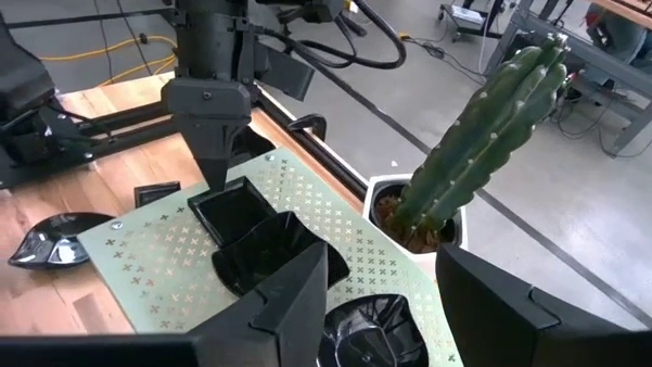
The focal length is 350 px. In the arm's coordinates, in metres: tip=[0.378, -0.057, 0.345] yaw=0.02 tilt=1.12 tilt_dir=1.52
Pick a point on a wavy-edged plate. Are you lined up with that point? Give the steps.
Wavy-edged plate: at (281, 249)
Going straight down, the gripper lands: below the image
Gap right in the image ≈ -0.051 m
Gap up in the image ≈ 0.124 m
Image right, in the arm's axes = (cos(yaw), sin(yaw)) = (cos(0.02), sin(0.02)) = (1.000, 0.020)
Image up, in the arm's axes = (-sin(yaw), cos(yaw)) = (-0.020, 1.000)
Move = gap right * image right + gap up * image up = -0.051 * (1.000, 0.020) + 0.124 * (-0.020, 1.000) = (-0.053, 0.123) m
Goal = tip + move = (0.378, -0.057) + (-0.053, 0.123) = (0.325, 0.066) m
Length of the move = sqrt((-0.053)^2 + 0.123^2) = 0.134 m
Lined up (within 0.02 m)? 0.134 >= 0.02, so no
